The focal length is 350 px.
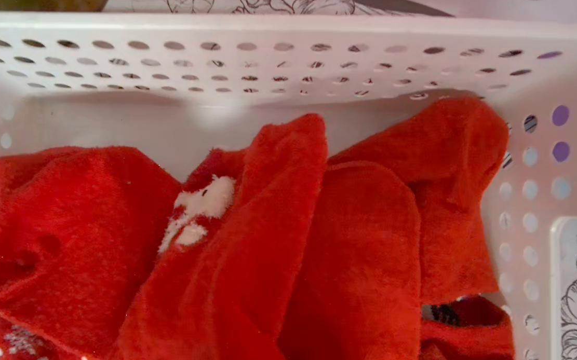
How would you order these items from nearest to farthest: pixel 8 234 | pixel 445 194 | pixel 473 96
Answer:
1. pixel 8 234
2. pixel 445 194
3. pixel 473 96

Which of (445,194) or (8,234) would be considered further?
(445,194)

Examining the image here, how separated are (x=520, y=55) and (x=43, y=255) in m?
0.21

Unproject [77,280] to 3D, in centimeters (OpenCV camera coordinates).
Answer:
(-8.5, 3.8, 13.1)

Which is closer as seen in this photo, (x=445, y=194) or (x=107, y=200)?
(x=107, y=200)

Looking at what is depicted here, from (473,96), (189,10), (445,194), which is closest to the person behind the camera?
(445,194)

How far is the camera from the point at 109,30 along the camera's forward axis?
0.13 m

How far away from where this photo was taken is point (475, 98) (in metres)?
0.18

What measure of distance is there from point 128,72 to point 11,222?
0.266 feet

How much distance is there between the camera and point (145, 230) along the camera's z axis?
14.6 cm

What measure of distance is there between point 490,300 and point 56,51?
24.0 cm

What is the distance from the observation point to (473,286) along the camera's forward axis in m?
0.17

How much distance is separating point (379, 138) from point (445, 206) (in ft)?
0.14

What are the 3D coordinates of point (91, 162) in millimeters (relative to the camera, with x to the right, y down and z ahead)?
(-85, -7, 141)

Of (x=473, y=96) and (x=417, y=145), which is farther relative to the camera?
(x=473, y=96)

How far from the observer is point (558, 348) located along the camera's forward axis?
16.5 cm

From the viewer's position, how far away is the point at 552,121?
0.556 feet

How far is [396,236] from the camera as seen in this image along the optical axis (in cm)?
15.6

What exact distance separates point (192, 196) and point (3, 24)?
0.10 m

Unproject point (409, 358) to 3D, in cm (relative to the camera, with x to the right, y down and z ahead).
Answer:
(4.9, 6.9, 15.1)

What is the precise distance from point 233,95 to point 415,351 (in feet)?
0.47

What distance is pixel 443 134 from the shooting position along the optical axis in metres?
0.17

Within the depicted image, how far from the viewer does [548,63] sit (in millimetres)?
156
